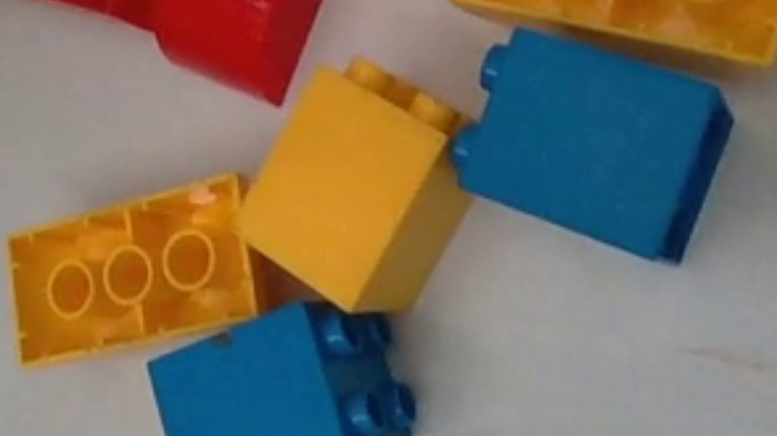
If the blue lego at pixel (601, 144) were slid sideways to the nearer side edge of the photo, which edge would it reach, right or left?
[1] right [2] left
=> [1]
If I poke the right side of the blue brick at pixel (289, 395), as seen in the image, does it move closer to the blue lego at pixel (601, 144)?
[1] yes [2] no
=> [2]
